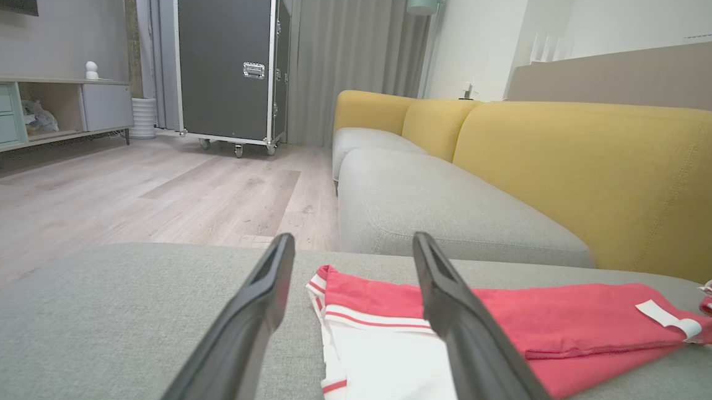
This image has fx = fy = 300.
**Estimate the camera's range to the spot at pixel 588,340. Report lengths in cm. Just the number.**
26.4

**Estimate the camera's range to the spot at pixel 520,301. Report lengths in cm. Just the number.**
30.7

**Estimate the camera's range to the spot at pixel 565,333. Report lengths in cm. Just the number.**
27.1

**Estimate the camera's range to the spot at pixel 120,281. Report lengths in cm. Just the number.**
30.7

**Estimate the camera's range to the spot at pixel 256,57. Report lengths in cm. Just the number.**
233.0

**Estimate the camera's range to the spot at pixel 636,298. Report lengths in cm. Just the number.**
33.4

